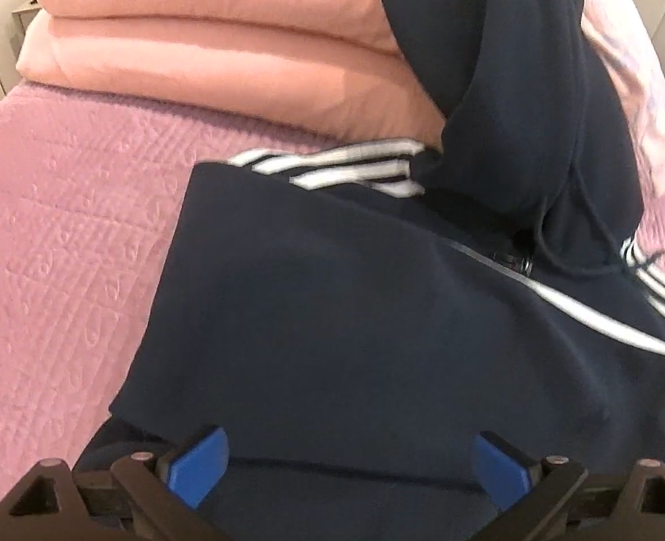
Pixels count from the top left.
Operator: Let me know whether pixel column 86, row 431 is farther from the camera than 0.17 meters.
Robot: Yes.
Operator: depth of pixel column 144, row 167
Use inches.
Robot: 12.8 inches.
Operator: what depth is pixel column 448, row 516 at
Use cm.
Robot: 21.4 centimeters.
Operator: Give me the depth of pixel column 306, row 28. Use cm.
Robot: 30.9 centimeters.
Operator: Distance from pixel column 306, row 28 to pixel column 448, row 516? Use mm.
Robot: 372 millimeters.
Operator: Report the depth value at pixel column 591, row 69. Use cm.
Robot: 26.2 centimeters.
